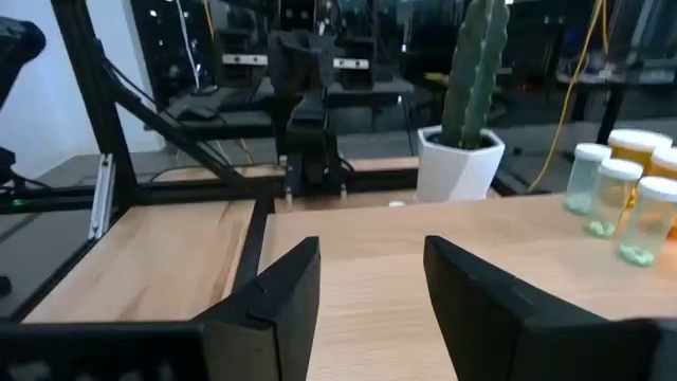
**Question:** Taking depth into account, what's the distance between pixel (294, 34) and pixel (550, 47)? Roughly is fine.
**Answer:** 2.4 m

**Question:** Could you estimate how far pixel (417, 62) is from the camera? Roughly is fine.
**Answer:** 3.3 m

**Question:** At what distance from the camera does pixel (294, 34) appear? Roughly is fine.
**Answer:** 0.4 m

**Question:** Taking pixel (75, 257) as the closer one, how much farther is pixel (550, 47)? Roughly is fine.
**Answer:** 1.7 m

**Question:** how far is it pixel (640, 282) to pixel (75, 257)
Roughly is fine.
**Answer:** 0.7 m

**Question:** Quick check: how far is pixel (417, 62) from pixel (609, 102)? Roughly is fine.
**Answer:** 1.6 m

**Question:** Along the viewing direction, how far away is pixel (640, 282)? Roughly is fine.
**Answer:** 0.2 m

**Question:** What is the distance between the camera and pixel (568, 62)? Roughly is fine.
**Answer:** 2.3 m

